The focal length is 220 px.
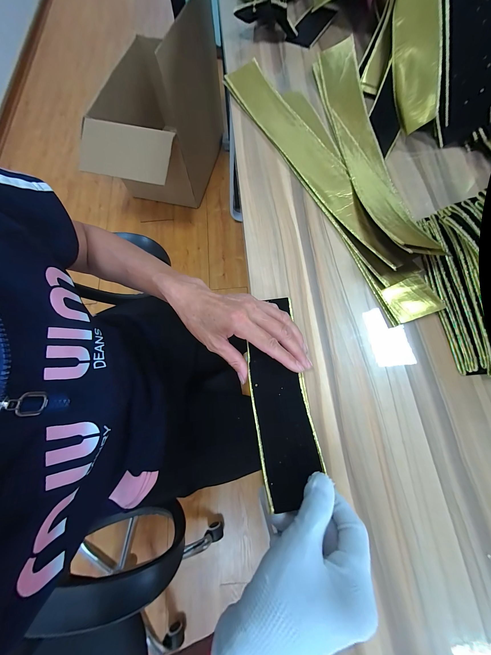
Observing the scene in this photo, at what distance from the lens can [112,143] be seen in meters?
1.07

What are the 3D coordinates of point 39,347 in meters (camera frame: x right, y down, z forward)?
(-0.175, 0.017, 0.185)

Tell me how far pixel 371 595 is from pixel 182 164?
53.35 inches

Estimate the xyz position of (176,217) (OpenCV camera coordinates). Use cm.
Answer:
(-41.5, -66.1, 130.9)

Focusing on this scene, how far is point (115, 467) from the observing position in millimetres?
263

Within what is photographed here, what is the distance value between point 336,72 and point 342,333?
478 mm

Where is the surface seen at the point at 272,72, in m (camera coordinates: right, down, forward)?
(0.058, -0.547, 0.467)

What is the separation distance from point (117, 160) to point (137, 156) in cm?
13.2

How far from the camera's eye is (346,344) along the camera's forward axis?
0.868 ft

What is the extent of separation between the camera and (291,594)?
5.56 inches

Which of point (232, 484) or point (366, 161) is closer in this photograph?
point (366, 161)

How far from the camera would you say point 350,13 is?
44.4 centimetres

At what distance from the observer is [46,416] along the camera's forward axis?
0.587 ft

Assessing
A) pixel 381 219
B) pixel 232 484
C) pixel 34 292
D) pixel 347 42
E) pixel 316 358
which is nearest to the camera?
pixel 34 292

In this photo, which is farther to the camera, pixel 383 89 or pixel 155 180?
pixel 155 180

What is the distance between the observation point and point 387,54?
0.36 meters

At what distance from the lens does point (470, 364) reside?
24.7 cm

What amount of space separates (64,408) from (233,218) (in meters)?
1.27

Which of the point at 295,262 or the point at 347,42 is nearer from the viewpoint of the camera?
the point at 295,262

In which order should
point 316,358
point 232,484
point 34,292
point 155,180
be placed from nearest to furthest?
point 34,292 < point 316,358 < point 232,484 < point 155,180

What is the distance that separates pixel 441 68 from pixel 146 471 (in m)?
0.74

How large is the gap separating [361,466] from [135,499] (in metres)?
0.35

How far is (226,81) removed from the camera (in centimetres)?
38.8
